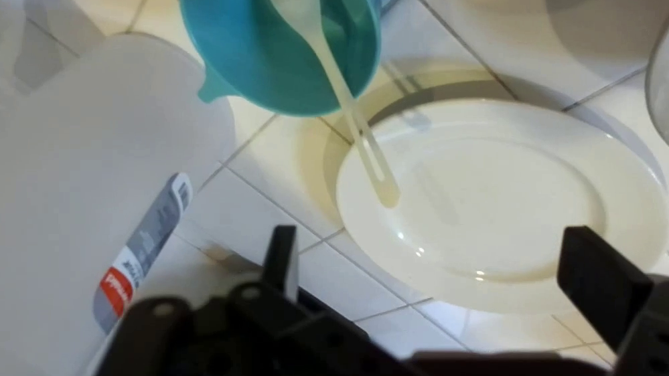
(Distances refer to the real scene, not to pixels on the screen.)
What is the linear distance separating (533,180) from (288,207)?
21.0 cm

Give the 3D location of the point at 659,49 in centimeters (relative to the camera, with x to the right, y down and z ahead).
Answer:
(11.8, -5.1, 17.8)

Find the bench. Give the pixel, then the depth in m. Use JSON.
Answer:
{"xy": [351, 279], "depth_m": 0.484}

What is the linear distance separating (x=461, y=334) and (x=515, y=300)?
0.410 feet

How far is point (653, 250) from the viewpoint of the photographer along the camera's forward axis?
0.30 metres

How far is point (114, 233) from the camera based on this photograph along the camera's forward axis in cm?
27.2

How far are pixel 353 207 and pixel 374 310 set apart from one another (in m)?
0.19

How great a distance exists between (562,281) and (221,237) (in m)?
0.39

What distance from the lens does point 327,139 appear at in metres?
0.36

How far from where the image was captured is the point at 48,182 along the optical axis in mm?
265

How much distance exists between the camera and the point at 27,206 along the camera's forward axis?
0.25 meters

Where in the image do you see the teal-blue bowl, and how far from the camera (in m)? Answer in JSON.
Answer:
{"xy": [234, 45], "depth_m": 0.262}

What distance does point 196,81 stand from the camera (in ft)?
1.13

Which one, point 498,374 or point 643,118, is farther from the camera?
point 643,118

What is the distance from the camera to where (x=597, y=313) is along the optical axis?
138 millimetres

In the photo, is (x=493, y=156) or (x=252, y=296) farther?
(x=493, y=156)

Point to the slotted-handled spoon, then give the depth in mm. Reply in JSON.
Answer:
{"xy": [336, 79], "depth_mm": 240}

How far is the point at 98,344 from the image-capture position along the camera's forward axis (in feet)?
0.87

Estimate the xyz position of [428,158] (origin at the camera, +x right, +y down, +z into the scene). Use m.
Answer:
(0.061, -0.019, 0.317)

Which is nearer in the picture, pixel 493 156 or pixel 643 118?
pixel 643 118
